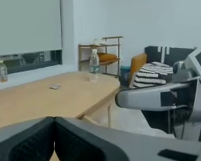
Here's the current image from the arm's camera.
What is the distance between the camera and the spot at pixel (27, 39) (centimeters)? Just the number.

107.7

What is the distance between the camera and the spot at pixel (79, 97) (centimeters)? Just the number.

64.7

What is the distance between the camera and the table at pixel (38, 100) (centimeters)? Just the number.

55.3

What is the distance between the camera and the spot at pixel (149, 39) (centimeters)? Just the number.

202.9

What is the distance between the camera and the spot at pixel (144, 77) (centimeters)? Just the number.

154.5

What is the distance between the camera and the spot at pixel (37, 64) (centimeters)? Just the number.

140.8

